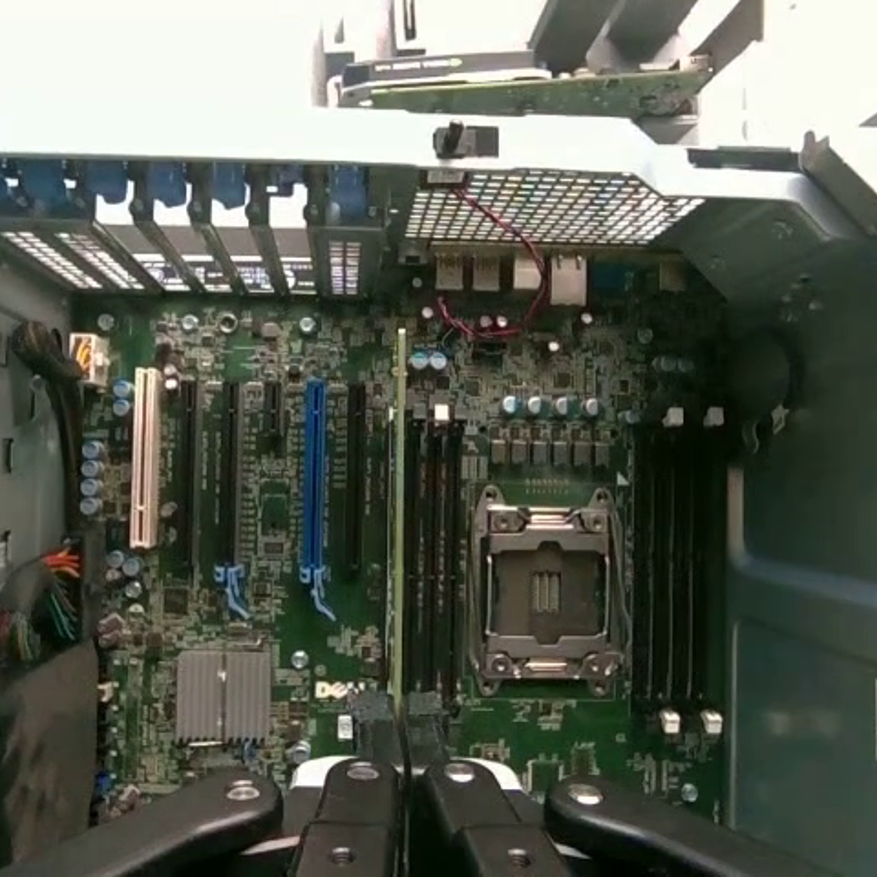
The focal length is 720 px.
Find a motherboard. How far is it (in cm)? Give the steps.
Pixel: (291, 501)
Opposite edges: (106, 538), (722, 538)
Span in pixels = 722 − 106 = 616 px
Real span ≈ 30.8 cm
Depth = focal length × real span / span in pixels = 720 × 30.8 / 616 = 36.0 cm
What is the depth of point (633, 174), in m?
0.217
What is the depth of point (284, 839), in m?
0.087
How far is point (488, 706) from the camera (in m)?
0.357
